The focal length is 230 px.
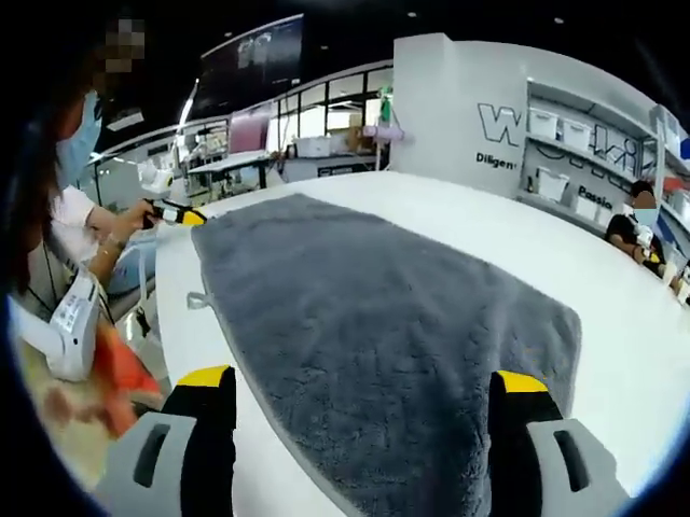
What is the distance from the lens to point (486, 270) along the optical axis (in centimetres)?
27.9

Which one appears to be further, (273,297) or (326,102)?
(326,102)

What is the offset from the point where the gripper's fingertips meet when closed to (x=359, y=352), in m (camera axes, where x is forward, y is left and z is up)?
(0.046, 0.010, -0.012)

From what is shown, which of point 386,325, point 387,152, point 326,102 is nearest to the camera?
point 386,325

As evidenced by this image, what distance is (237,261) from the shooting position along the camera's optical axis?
0.297 m

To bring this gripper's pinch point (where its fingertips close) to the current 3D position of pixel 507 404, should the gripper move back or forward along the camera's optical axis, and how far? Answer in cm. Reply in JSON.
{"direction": "back", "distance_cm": 6.3}

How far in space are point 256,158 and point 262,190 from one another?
138mm

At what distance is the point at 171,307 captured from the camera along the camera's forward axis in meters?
0.207

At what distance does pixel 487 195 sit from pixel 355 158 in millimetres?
2037

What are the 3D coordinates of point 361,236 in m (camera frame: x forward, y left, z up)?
(0.365, -0.007, 0.051)

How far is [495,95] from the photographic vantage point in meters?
1.652

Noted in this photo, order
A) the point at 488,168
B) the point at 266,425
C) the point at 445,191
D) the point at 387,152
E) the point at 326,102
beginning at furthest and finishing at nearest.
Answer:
the point at 326,102
the point at 387,152
the point at 488,168
the point at 445,191
the point at 266,425

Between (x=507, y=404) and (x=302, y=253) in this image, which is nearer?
(x=507, y=404)

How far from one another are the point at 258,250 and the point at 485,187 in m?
2.715

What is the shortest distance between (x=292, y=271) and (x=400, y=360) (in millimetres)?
170

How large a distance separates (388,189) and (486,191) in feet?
7.123

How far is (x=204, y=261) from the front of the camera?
29.9 cm

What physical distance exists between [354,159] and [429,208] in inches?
89.37

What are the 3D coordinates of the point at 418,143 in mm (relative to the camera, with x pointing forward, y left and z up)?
(2495, -772, 1570)

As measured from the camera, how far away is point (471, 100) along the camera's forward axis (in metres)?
1.869

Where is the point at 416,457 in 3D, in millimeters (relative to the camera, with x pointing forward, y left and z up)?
(99, -36, -114)

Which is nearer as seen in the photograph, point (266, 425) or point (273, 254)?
point (266, 425)

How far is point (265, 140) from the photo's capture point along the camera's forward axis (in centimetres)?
75.4

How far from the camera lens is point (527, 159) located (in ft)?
5.772

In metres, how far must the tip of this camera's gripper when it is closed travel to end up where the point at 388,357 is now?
0.046

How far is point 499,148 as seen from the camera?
6.395 ft

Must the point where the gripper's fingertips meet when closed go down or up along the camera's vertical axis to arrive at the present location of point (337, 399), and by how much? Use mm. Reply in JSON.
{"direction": "down", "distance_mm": 35}
